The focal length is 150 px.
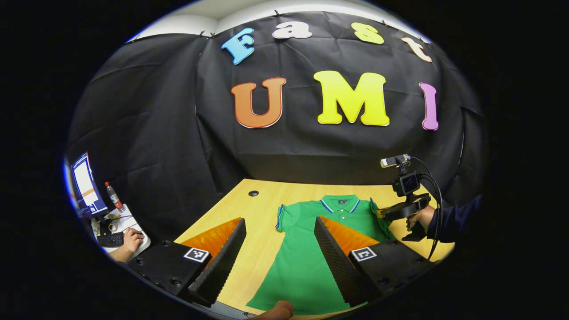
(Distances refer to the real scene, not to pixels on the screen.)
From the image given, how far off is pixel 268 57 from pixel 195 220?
4.019 feet

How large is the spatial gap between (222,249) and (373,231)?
1.576ft

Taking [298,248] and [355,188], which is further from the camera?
[355,188]

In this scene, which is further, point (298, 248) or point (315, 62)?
point (315, 62)

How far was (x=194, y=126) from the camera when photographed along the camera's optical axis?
2.245 feet

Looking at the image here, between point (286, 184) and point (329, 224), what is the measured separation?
632 millimetres

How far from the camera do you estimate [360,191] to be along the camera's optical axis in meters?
0.610

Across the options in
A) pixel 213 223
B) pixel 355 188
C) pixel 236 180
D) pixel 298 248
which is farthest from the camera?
pixel 236 180

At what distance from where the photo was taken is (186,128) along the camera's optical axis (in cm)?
64.7

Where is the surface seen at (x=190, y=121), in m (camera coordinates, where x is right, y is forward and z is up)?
(-0.530, 0.655, 0.267)

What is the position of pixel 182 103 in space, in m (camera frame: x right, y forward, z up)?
(-0.562, 0.583, 0.374)

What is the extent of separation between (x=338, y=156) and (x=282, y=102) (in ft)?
1.320

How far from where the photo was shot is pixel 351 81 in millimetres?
495

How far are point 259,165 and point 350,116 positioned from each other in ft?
1.774

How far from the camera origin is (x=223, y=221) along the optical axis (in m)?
0.489

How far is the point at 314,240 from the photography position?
0.383 m

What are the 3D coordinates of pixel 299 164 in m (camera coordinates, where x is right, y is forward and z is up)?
(0.081, 0.706, -0.009)

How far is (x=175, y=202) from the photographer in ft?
2.092

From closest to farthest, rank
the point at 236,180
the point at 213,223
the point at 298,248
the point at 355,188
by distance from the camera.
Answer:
the point at 298,248, the point at 213,223, the point at 355,188, the point at 236,180

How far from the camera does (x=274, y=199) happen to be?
631 millimetres

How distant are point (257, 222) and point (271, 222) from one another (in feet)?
0.174

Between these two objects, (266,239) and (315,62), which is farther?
(315,62)

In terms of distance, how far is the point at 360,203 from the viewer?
1.682 feet
